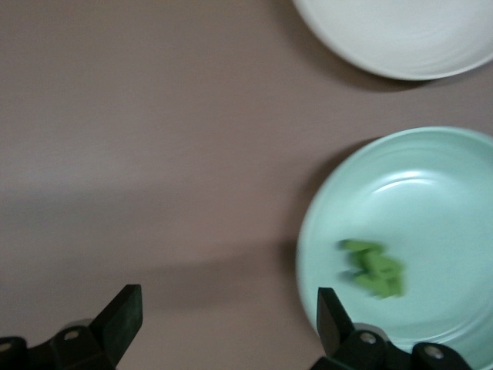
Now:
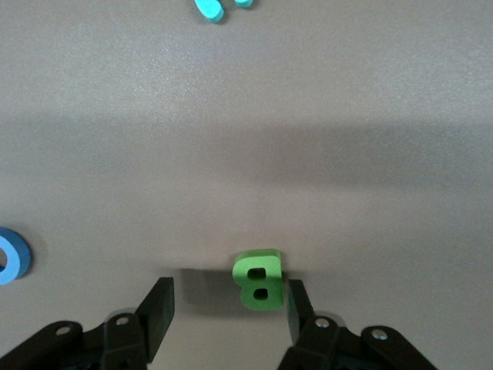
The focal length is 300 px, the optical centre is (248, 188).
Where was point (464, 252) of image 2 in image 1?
out of view
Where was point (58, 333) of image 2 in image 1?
on the gripper
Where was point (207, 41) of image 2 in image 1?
out of view
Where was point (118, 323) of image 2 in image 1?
on the gripper
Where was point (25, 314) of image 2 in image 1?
out of view
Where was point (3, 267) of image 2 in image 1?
out of view
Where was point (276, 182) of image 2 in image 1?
out of view
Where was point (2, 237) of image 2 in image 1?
out of view
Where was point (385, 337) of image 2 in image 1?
on the gripper
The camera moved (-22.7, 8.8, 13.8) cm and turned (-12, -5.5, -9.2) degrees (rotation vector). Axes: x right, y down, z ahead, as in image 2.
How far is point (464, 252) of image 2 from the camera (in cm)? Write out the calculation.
Same point in image 1: out of view, so can't triangulate
Estimated depth ≈ 14.9 cm
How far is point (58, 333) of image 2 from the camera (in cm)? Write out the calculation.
Same point in image 1: it moves with the camera, so can't triangulate
Estimated depth ≈ 10.6 cm
